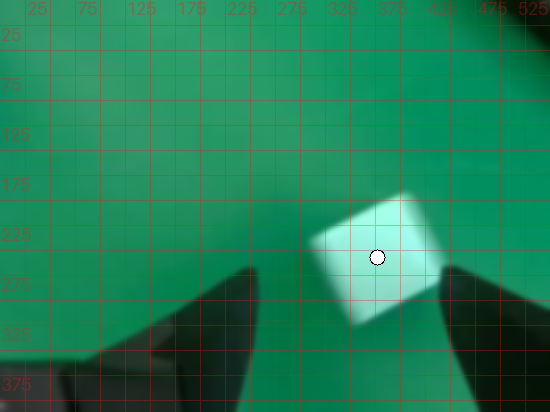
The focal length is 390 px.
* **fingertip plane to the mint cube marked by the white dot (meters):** 0.01
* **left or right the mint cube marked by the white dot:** right
